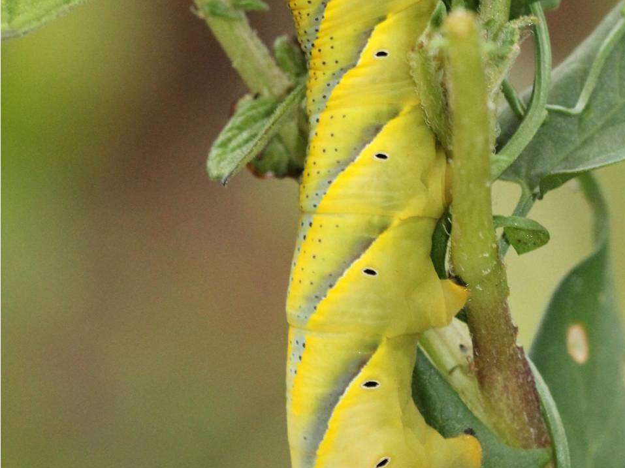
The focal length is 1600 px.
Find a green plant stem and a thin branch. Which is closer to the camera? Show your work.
Green plant stem: pixel (482, 246), depth: about 17.5 cm
Thin branch: pixel (230, 27), depth: about 20.0 cm
Depths: 17.5 < 20.0
Closer to the camera: green plant stem
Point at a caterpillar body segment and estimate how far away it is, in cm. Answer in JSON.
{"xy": [358, 96], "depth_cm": 20.5}
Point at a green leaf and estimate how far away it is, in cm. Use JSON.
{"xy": [592, 364], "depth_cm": 23.1}
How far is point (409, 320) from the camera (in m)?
0.196
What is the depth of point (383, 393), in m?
0.200
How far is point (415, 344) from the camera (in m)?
0.200
